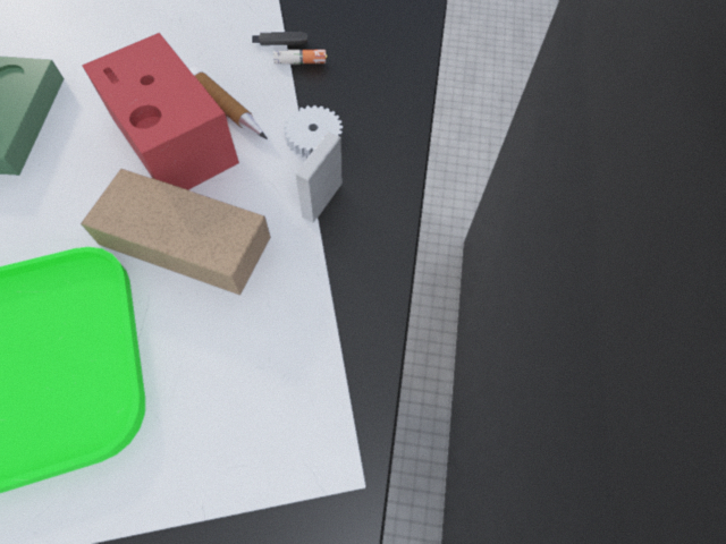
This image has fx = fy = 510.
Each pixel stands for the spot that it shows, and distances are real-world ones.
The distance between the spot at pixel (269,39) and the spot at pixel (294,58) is 34 millimeters.
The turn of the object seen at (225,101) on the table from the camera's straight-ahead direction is 47 deg.
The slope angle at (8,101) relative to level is 0 deg.
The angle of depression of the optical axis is 63 deg.
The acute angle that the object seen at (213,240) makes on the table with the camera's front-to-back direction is 72 deg.
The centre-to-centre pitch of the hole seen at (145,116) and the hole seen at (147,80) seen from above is 34 millimeters.
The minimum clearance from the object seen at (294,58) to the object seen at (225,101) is 52 millimeters.
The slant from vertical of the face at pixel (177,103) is 90 deg.
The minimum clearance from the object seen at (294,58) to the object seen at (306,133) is 56 millimeters.
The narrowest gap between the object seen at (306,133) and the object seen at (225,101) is 13 millimeters.
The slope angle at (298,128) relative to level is 0 deg.
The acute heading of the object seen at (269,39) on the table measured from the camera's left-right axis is 3 deg.
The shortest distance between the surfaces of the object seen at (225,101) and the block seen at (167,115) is 6 millimeters.
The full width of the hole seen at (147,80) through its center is 10 millimeters.
